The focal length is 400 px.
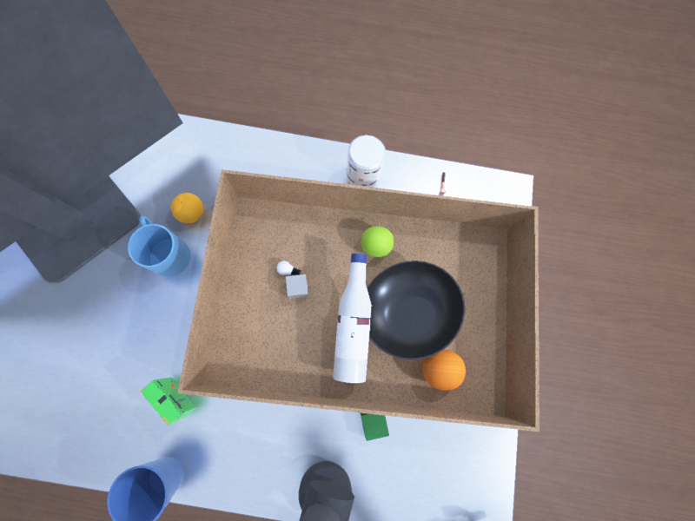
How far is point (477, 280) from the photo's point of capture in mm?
832

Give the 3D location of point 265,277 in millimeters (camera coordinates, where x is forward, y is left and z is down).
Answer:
(813, 169, 35)

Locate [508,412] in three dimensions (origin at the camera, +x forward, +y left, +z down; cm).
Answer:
(76.1, -31.0, 29.1)

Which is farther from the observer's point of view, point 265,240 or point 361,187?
point 265,240

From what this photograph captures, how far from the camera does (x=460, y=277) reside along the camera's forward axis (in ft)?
2.730

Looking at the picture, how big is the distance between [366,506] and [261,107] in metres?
1.549

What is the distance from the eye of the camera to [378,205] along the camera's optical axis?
0.812 m

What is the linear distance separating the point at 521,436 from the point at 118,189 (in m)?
1.514

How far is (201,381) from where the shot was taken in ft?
2.433

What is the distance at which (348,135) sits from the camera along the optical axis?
5.602ft

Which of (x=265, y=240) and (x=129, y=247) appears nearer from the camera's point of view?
(x=129, y=247)

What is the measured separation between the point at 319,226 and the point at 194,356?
35.3 cm

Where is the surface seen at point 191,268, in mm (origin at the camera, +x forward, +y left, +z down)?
(813, 320, 17)

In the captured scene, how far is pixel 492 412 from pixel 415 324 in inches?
8.93

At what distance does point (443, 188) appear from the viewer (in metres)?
0.869

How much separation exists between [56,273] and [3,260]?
0.119 m

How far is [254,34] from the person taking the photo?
180.3 cm

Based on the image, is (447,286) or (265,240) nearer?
(447,286)

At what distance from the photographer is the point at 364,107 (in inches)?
68.62

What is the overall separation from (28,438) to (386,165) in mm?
878

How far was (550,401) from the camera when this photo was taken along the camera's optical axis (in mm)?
1493
